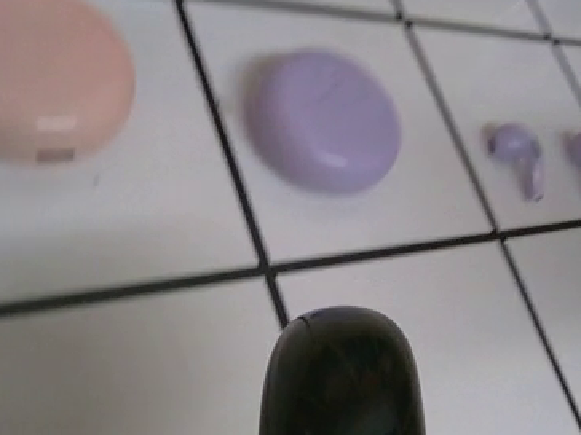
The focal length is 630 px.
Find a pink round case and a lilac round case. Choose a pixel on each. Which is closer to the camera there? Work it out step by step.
Pink round case: at (24, 67), depth: about 14.7 cm
Lilac round case: at (321, 115), depth: about 18.7 cm
Depths: 14.7 < 18.7
Closer to the camera: pink round case
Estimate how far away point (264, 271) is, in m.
0.18
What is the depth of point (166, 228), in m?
0.17
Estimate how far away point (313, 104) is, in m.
0.19
